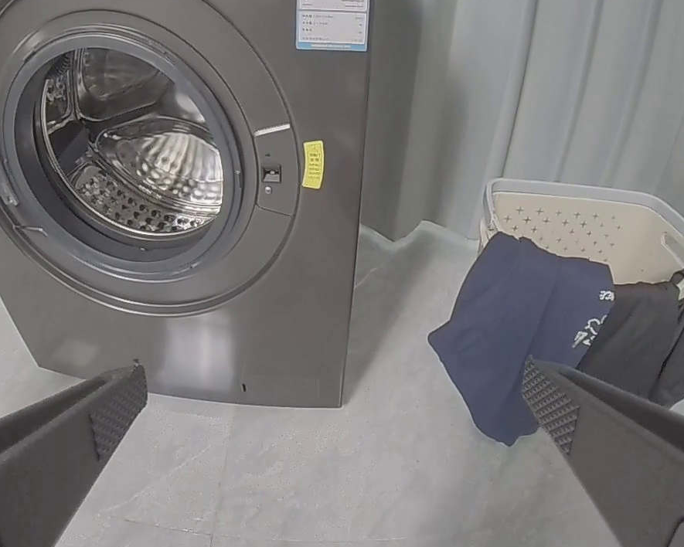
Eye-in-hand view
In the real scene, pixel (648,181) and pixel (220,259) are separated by 125.1 cm, point to point.
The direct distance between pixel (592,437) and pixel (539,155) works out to 107.6 cm.
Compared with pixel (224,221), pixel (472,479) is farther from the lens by 17.7 cm.
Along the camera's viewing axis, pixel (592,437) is 8.0 cm out.
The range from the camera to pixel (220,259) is 49.4 cm.
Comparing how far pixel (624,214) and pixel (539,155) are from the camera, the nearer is pixel (624,214).
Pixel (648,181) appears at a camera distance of 104.2 cm.
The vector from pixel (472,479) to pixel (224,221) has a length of 55.8 cm.
